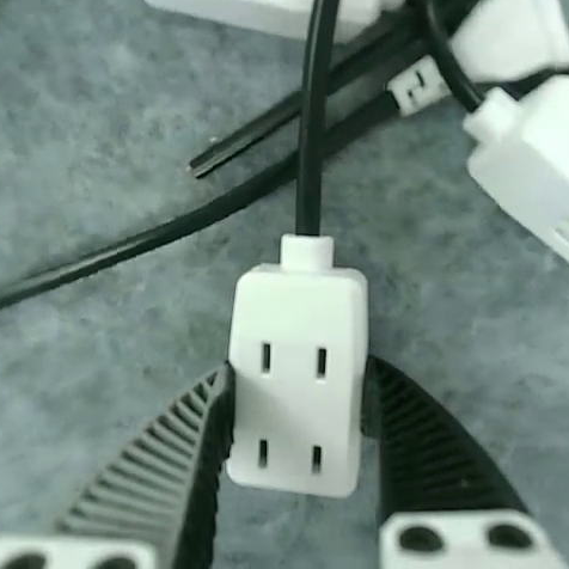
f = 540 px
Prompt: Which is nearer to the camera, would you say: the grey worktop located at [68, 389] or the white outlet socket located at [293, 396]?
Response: the white outlet socket

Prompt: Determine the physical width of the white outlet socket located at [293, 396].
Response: 2.9 cm

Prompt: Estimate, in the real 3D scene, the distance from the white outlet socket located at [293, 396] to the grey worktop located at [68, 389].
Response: 6.0 cm

